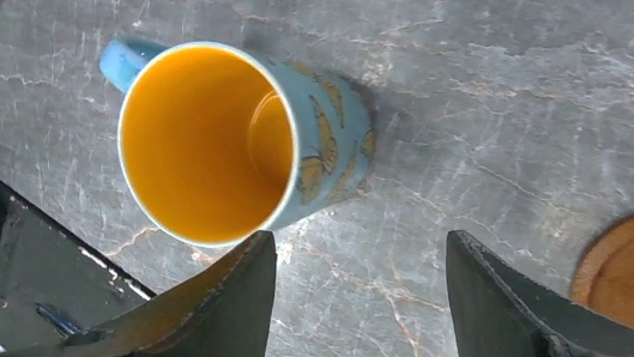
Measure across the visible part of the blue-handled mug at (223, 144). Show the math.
Physical size ≈ 13.1 cm
Edges: (118, 141), (373, 149)
Apparent size = sqrt((373 - 118)^2 + (149 - 141)^2) = 255 px
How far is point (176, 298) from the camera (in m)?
0.094
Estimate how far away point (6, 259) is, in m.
0.397
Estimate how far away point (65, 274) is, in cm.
38.3
